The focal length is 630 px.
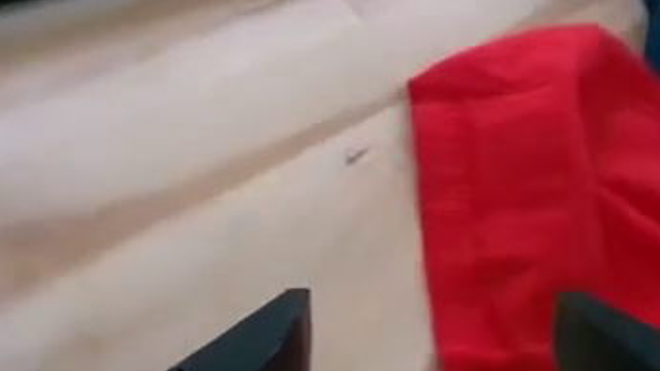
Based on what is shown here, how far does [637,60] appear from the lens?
34.4 cm

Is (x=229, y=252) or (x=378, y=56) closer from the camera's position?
(x=229, y=252)

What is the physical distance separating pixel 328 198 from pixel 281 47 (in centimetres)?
7.4

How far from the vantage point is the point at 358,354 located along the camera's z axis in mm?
201

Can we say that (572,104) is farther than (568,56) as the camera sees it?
No

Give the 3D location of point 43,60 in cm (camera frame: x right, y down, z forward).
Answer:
(-9.7, -4.2, 22.3)

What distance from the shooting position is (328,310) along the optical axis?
0.207 metres

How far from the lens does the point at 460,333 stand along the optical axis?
211 millimetres

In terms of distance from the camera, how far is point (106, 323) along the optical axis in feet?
0.598

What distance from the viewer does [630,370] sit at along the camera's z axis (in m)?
0.076

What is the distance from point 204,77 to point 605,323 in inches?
7.45

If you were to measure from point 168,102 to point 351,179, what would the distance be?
0.072m

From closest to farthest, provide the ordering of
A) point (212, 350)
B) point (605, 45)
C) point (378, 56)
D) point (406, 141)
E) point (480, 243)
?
point (212, 350) < point (480, 243) < point (406, 141) < point (378, 56) < point (605, 45)

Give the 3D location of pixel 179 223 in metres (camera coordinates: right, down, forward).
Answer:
(-0.048, 0.013, 0.207)

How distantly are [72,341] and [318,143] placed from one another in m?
0.113

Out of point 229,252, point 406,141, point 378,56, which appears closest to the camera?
point 229,252

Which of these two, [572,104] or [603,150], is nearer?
[572,104]

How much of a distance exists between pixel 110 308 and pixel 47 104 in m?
0.075

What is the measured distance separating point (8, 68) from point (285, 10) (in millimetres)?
113

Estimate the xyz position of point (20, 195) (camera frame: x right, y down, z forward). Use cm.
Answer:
(-9.2, 0.3, 19.5)

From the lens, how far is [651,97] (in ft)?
1.126

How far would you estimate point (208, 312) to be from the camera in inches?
7.61

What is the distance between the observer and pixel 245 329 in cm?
8.7
